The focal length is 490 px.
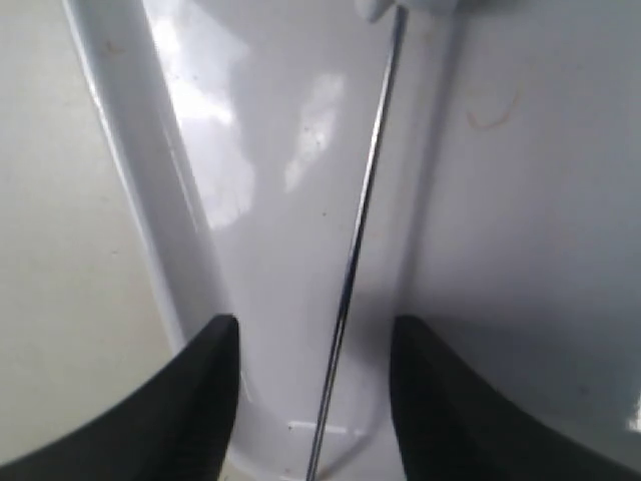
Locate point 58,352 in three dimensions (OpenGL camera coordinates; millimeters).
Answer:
(-101, -51, -194)

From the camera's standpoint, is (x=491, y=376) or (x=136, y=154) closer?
(x=491, y=376)

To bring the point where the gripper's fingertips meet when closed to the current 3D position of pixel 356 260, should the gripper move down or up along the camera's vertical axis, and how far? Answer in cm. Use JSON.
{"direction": "up", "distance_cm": 2.2}

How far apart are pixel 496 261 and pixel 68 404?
0.586 feet

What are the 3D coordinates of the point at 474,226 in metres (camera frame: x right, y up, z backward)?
(0.034, -0.002, -0.110)

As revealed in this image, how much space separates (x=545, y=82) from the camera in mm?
97

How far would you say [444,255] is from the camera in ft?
0.377

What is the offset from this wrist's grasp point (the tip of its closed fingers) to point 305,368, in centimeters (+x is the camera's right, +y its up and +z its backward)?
(-0.3, -1.1, -2.2)

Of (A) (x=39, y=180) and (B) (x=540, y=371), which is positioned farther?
(A) (x=39, y=180)

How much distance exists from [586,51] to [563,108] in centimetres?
1.1

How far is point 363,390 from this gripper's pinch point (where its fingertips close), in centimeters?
2.5

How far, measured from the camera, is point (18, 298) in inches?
7.71

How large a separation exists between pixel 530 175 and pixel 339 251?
4.9 centimetres

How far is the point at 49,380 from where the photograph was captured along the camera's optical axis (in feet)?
0.661

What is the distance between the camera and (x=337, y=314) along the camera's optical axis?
13.3cm

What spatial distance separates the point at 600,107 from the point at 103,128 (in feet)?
0.409

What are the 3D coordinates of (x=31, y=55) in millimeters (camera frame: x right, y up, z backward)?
(-92, 52, -159)

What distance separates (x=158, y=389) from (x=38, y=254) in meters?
0.128

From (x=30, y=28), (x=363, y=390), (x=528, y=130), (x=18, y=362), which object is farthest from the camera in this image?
(x=18, y=362)

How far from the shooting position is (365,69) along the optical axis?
112 mm

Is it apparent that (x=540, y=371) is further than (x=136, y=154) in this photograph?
No

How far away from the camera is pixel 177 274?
149 millimetres

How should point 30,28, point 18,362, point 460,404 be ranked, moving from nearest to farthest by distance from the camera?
point 460,404 → point 30,28 → point 18,362

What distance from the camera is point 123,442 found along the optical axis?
0.066 m

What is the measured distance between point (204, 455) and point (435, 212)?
2.70 inches

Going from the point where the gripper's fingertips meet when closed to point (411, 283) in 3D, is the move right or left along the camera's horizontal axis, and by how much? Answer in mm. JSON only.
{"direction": "right", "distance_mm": 23}

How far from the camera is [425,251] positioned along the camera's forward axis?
11.7 cm
